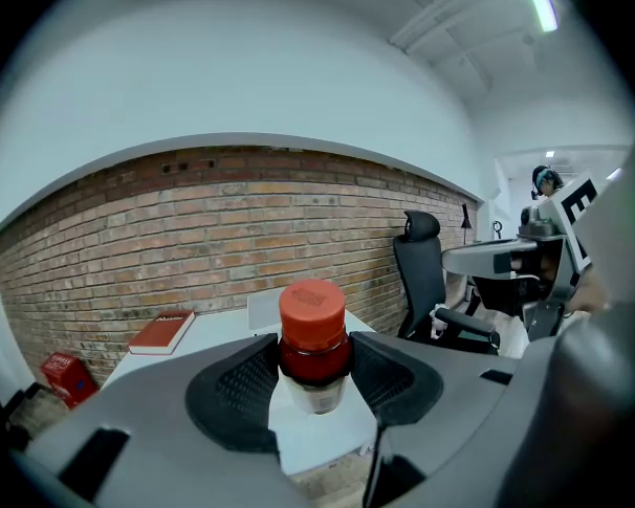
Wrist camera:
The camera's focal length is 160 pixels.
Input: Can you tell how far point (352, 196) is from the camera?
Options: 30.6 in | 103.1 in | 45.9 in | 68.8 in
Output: 30.6 in
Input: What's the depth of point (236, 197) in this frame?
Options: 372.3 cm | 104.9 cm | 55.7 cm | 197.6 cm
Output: 55.7 cm
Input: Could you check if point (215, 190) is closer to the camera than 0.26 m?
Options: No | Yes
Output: No
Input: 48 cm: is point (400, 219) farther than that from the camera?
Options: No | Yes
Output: Yes
